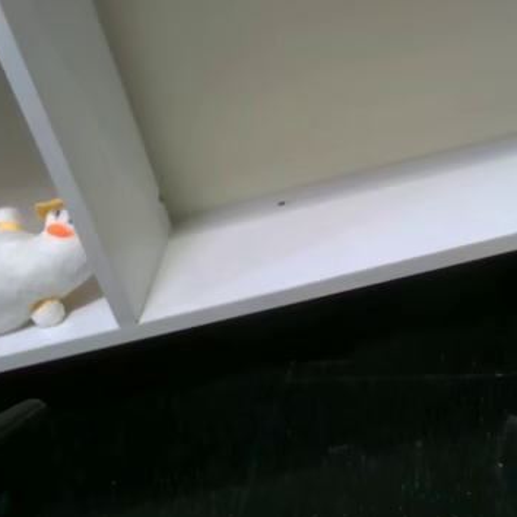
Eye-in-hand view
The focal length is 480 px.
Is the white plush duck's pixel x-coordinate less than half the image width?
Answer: Yes
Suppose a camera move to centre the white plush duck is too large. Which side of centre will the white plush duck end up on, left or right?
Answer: Right
